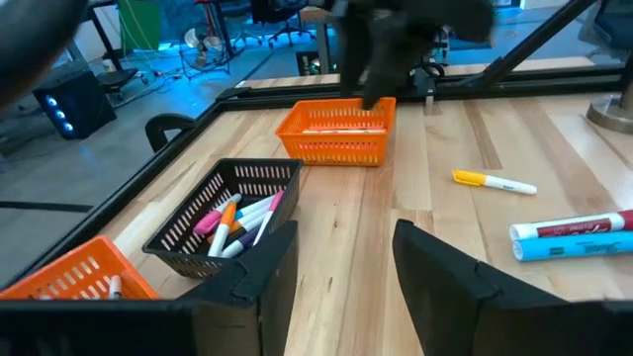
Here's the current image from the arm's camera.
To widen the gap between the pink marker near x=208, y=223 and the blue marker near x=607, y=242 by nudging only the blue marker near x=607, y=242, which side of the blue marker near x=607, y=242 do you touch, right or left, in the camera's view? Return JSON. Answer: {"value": "left"}
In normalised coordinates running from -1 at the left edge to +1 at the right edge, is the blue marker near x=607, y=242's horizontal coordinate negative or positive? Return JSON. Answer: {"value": "positive"}
